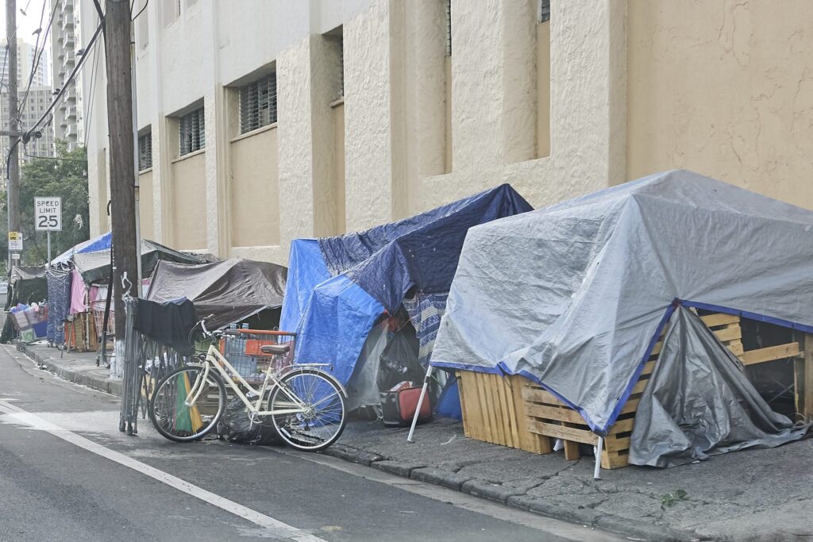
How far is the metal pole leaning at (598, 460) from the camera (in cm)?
734.0
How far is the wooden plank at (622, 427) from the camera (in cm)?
757.0
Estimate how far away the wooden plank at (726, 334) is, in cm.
796.1
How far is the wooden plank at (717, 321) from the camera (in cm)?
793.8
